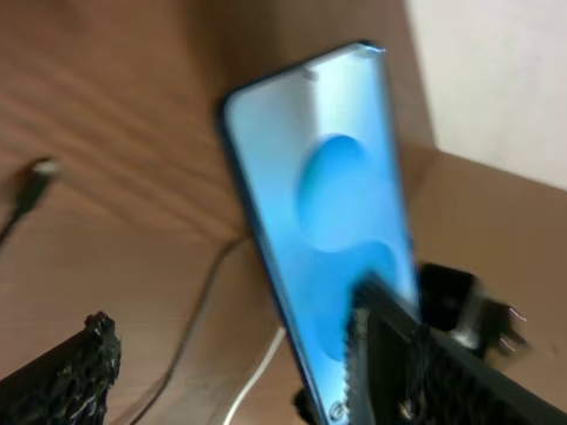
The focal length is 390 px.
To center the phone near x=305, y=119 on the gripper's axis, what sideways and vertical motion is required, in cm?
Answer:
right: 1.4cm, up: 4.3cm
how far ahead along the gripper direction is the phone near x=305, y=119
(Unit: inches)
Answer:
2.4in
